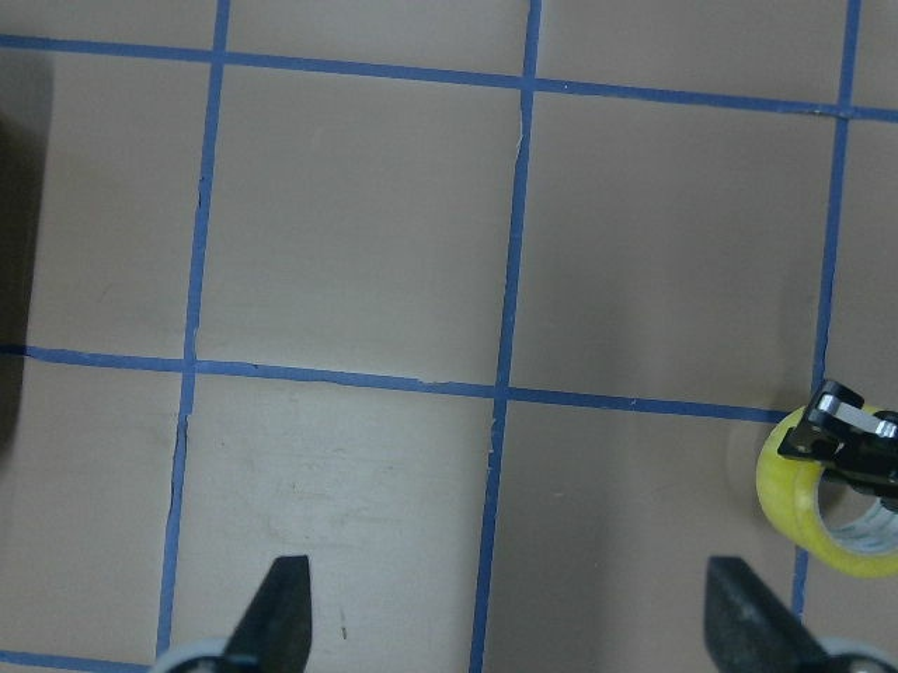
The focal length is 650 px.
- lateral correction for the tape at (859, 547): Right.
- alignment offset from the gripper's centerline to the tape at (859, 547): 25 centimetres right, then 11 centimetres down.
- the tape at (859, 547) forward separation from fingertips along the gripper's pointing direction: 25 centimetres.
